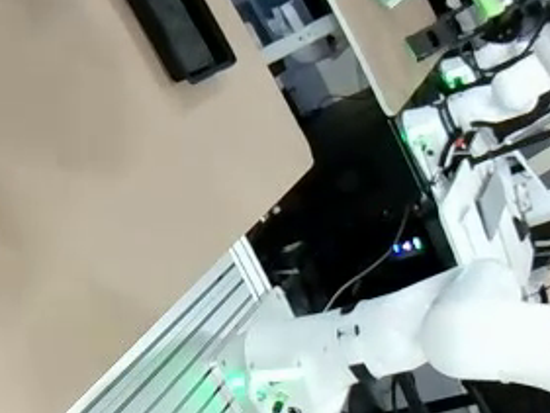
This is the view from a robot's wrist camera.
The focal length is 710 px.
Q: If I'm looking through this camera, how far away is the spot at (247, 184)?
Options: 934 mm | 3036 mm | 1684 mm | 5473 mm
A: 934 mm
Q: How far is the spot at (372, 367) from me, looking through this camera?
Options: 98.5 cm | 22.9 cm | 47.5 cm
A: 98.5 cm
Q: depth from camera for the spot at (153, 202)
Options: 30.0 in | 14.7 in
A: 30.0 in
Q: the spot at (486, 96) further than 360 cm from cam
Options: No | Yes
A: No
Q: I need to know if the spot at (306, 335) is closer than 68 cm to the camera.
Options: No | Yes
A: No
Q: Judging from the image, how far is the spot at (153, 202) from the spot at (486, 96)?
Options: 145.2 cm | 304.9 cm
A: 145.2 cm
